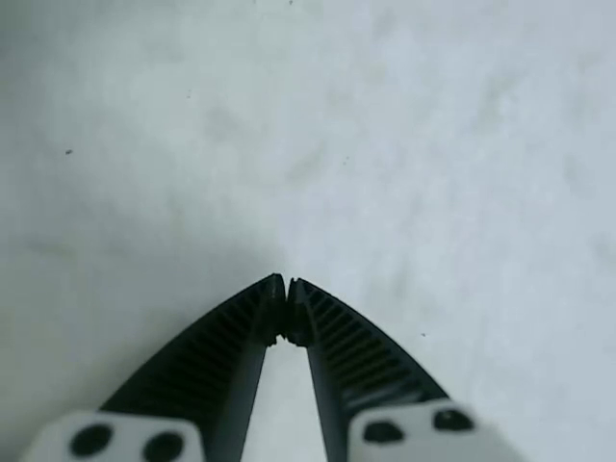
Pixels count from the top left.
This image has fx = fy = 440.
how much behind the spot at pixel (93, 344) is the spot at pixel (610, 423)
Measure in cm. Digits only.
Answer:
2.6
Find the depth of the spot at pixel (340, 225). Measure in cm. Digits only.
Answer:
15.8
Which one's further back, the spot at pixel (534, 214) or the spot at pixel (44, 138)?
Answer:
spot at pixel (534, 214)
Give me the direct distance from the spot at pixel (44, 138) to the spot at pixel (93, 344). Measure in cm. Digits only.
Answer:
6.8
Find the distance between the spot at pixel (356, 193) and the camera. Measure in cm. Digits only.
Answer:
16.1
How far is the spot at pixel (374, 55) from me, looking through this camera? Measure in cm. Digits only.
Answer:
16.8
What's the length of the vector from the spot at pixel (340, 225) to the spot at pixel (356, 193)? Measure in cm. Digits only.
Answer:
1.3
